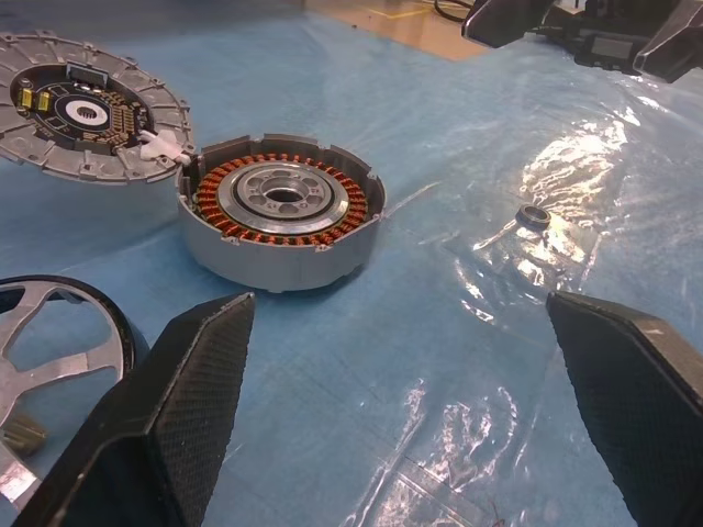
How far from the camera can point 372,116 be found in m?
0.35

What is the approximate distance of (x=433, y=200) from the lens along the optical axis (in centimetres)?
26.9

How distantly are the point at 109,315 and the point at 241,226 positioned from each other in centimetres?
6.6

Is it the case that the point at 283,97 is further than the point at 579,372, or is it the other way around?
the point at 283,97

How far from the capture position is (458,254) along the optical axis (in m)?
0.23

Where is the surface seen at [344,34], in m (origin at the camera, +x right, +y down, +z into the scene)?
(-0.008, -0.281, 0.522)

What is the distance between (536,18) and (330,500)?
8.92 inches

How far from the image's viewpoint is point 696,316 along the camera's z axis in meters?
0.22

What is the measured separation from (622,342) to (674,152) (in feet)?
1.39

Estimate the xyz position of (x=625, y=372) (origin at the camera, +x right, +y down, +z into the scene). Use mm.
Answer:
(47, 18, 74)

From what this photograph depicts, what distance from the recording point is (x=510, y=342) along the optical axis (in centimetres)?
19.0

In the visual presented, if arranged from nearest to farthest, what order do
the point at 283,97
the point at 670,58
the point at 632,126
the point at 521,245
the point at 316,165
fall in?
the point at 670,58 < the point at 316,165 < the point at 521,245 < the point at 283,97 < the point at 632,126

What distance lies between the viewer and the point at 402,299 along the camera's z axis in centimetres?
20.0

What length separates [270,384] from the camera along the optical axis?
0.524ft

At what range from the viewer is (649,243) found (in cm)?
27.1

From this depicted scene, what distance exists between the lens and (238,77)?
14.71 inches

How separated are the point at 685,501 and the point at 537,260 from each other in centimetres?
18.7

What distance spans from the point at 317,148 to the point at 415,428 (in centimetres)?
14.3

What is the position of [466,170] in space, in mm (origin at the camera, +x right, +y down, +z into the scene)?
(81, -67, 305)

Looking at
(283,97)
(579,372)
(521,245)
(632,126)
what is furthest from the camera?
(632,126)

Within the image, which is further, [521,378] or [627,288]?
[627,288]

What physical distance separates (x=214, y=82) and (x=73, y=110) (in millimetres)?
198

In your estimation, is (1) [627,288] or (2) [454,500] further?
(1) [627,288]
